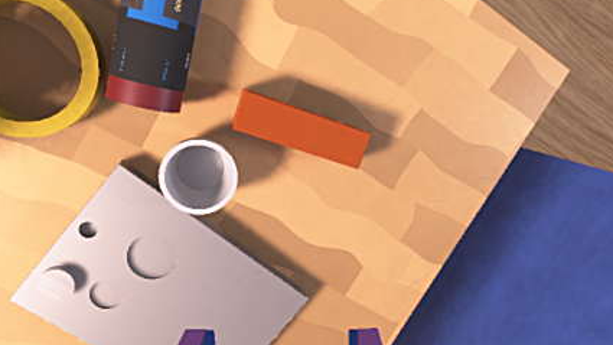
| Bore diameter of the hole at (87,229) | 1.3 cm |
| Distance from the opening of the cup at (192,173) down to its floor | 3.6 cm |
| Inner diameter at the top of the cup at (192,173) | 4.6 cm |
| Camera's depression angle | 74 deg |
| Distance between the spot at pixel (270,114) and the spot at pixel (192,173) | 7.9 cm |
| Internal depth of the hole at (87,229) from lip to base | 0.7 cm |
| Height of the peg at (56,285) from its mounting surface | 0.8 cm |
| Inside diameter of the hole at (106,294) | 2.4 cm |
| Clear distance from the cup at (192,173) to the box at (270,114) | 1.5 cm |
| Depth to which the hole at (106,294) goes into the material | 0.3 cm |
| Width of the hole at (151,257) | 3.6 cm |
